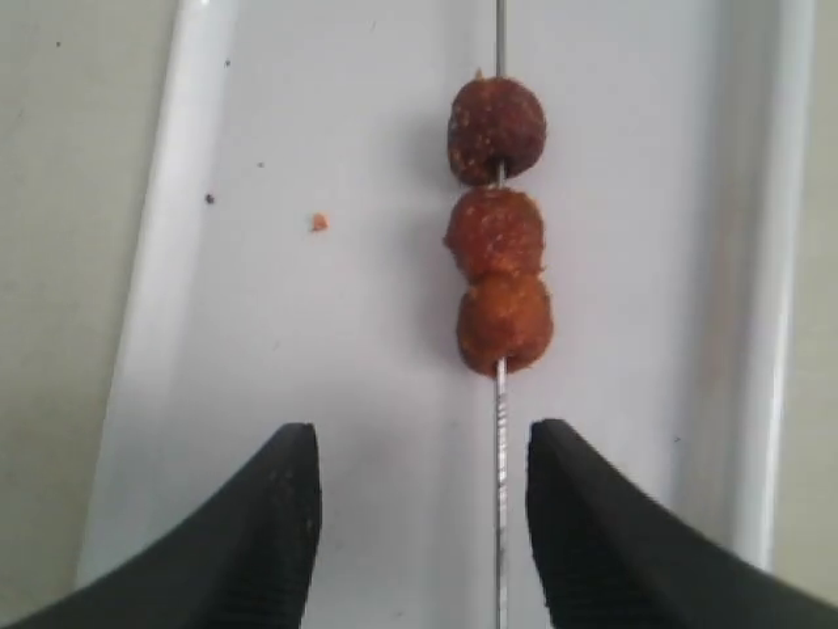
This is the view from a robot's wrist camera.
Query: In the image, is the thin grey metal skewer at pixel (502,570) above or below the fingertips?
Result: The thin grey metal skewer at pixel (502,570) appears below the fingertips in the image.
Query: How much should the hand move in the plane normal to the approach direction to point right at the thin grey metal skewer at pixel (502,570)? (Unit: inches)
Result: The in-plane displacement from the gripper axis to the thin grey metal skewer at pixel (502,570) amounts to 0.7 inches to the right and 1.6 inches down.
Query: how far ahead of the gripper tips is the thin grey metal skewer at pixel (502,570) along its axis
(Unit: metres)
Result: It's 0.018 metres.
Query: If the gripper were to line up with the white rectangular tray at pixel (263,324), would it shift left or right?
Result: Left, no doubt.
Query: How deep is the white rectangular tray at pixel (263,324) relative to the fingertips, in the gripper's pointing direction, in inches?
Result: Something like 3.3 inches.
